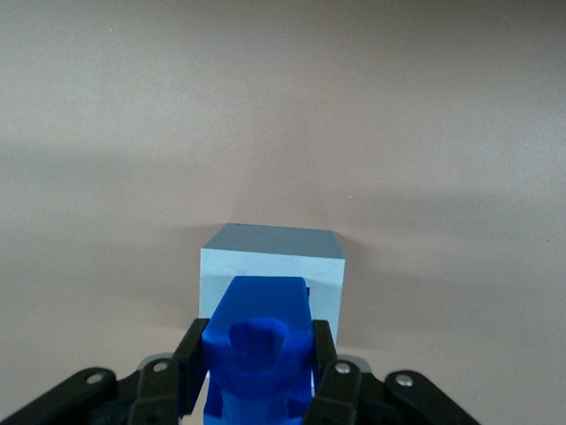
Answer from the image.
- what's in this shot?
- A pale blue-gray block sits on a plain beige surface, with a bright blue plastic piece and black gripper linkages in front of it.
- Which is farther away in this picture, the surface at [329, 79] or the light-gray plastic cube near [272, 270]? Return JSON.
- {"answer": "surface at [329, 79]"}
- depth from camera for the bright-blue plastic chunk near [258, 350]
(in mm) Return JSON.
- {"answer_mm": 144}
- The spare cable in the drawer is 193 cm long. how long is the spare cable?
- The spare cable is 193 cm long.
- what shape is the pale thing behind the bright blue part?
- It's a box-like block, roughly a cube.
- Does the surface at [256, 288] lie beyond 110 millimetres of the camera? Return JSON.
- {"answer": true}
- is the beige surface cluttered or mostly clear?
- It's mostly clear.
